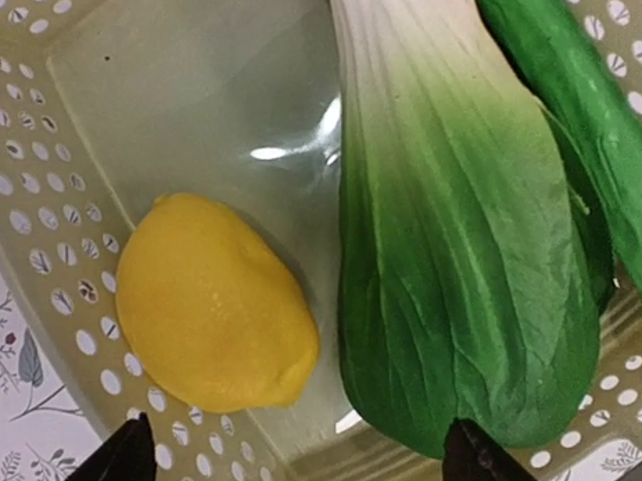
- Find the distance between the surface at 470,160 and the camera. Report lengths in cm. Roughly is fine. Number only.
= 12
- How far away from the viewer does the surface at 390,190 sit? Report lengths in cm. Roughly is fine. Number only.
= 13
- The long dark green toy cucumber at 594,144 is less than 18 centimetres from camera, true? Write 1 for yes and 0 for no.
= 1
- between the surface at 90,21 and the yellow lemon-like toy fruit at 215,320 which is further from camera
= surface at 90,21
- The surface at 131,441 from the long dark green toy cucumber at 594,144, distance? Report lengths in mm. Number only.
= 156
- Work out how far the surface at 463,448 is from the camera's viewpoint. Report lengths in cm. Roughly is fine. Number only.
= 9
